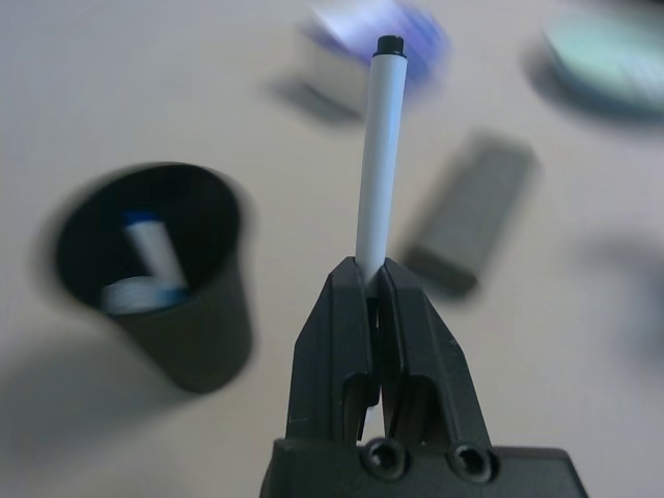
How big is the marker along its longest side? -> Roughly 67mm.
